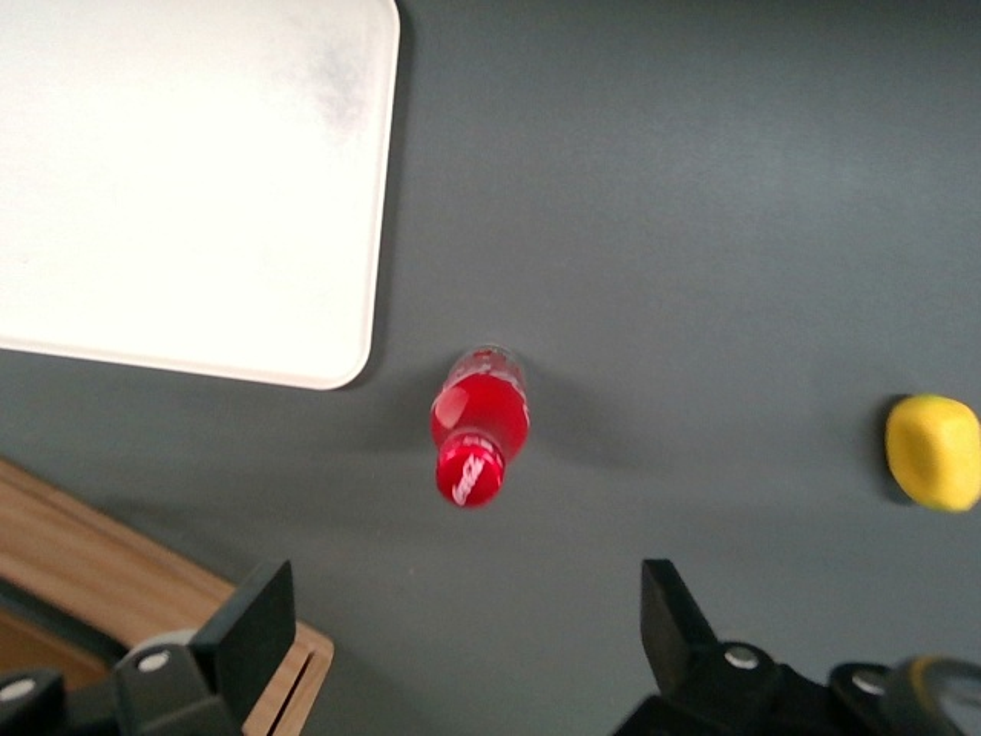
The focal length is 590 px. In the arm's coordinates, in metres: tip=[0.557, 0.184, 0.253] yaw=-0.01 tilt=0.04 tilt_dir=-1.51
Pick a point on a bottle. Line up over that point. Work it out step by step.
Bottle: at (479, 417)
Spot straight below the gripper: (473, 466)
Gap right in the picture ≈ 0.002 m
Gap up in the picture ≈ 0.011 m
Picture right, in the arm's axes = (cos(yaw), sin(yaw)) = (cos(-0.01), sin(-0.01)) = (1.000, -0.010)
Picture up, in the arm's axes = (-sin(yaw), cos(yaw)) = (0.010, 1.000)
Move = gap right × picture right + gap up × picture up = 0.002 × (1.000, -0.010) + 0.011 × (0.010, 1.000) = (0.002, 0.011) m
Target = tip + move = (0.557, 0.184) + (0.002, 0.011) = (0.559, 0.195) m
Length of the move = √(0.002² + 0.011²) = 0.011 m
Lined up before moving (within 0.02 m)? 0.011 < 0.02, so yes
